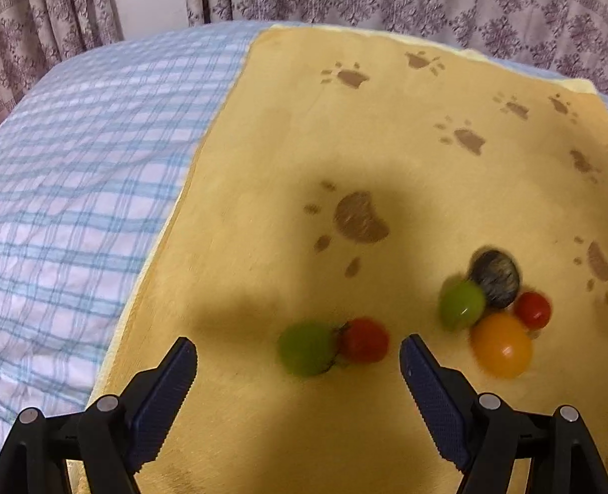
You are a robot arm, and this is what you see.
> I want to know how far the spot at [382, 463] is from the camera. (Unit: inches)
4.9 inches.
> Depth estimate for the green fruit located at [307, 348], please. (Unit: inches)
5.7 inches.
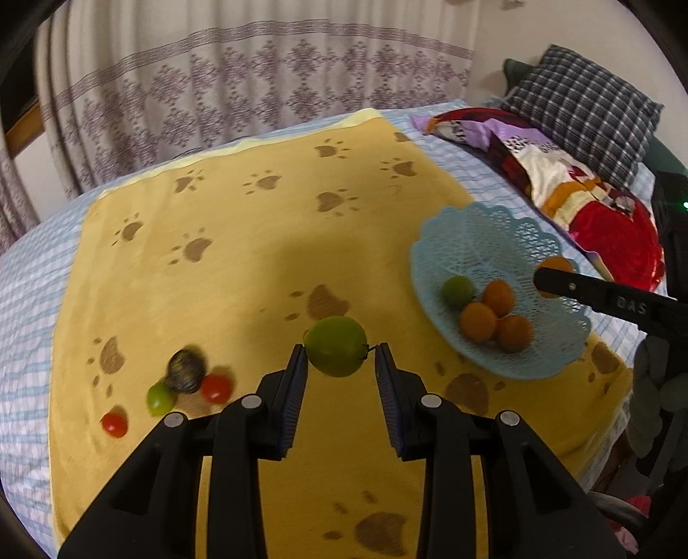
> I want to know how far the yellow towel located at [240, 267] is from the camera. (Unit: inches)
11.4 inches.
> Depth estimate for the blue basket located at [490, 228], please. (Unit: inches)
11.5 inches.
